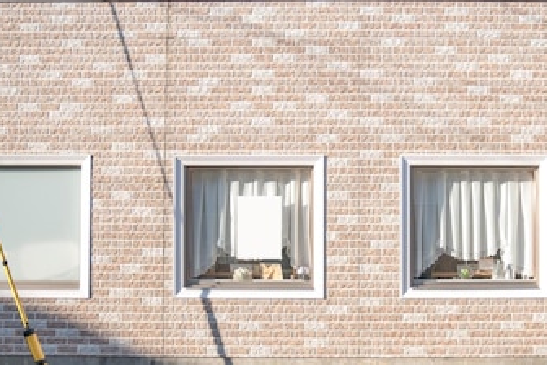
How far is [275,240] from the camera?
10571 mm

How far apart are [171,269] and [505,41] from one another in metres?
4.34

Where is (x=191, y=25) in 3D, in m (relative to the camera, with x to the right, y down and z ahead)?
(-0.88, -1.70, 10.61)

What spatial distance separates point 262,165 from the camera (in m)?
10.5

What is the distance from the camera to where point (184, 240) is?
10.6 m

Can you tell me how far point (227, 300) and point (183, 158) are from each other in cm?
159

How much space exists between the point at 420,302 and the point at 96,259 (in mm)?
3494

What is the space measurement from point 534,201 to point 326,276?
95.6 inches

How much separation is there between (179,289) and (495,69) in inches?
163

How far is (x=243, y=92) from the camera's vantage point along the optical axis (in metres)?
10.5

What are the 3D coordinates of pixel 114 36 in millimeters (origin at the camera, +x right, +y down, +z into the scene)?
(-1710, -1576, 10699)

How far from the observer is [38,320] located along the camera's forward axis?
10500 millimetres

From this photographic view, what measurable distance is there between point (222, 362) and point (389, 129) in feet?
10.0

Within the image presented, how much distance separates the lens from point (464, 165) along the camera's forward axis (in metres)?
10.3

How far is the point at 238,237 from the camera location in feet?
35.0

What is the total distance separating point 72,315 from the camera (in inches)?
413

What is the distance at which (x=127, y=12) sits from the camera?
10.7m

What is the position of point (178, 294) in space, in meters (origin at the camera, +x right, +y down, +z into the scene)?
(-1.01, 1.19, 10.39)
